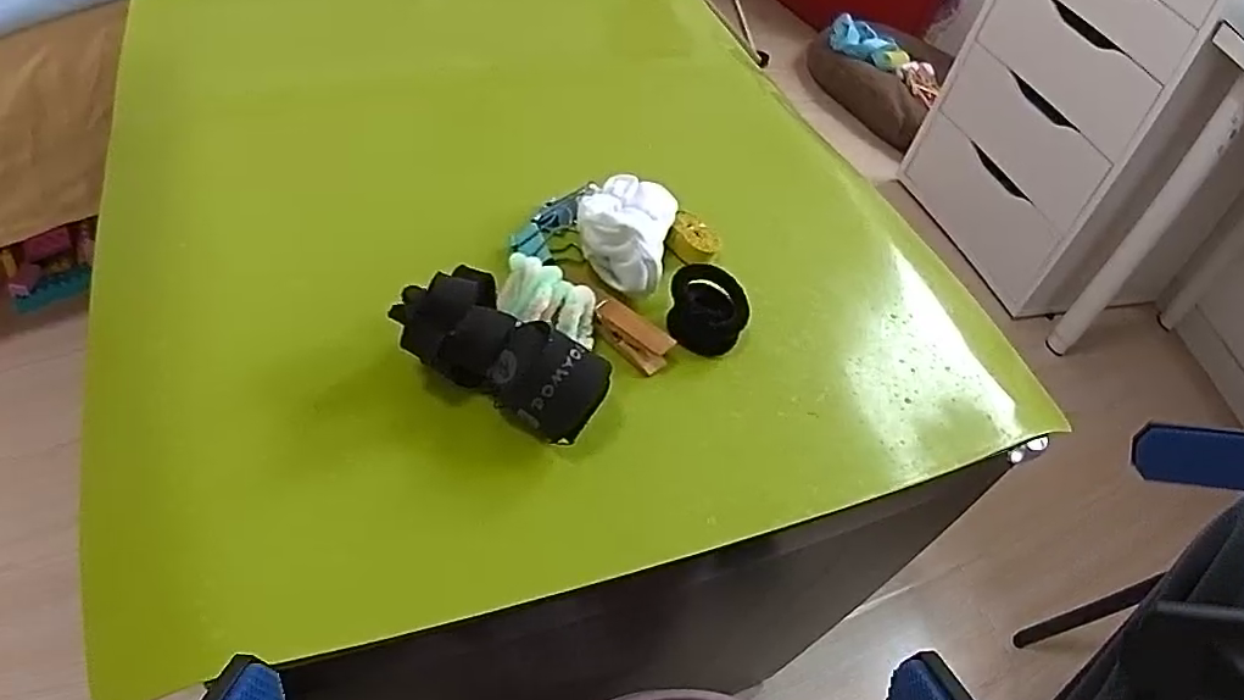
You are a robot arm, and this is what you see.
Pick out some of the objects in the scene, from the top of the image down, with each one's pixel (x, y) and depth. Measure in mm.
1. white cloth: [624, 225]; 293 mm
2. black tape roll: [709, 311]; 313 mm
3. wooden clothespin: [645, 344]; 300 mm

